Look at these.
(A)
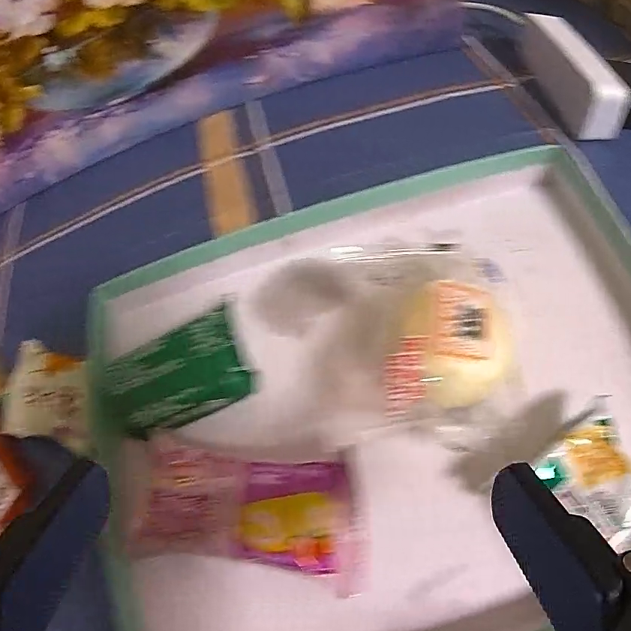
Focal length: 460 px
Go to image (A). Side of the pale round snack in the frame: right.
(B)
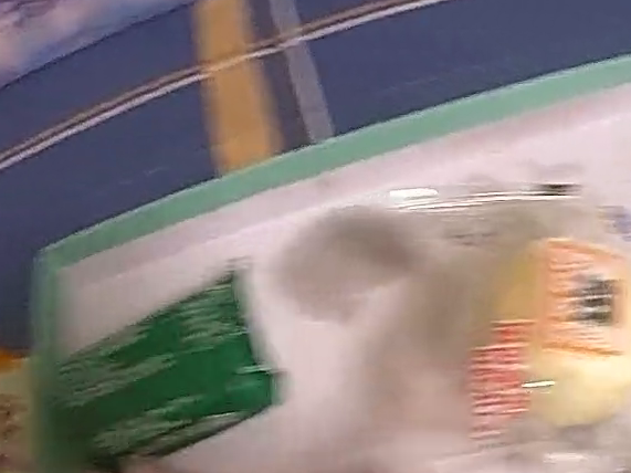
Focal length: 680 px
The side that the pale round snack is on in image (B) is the right.
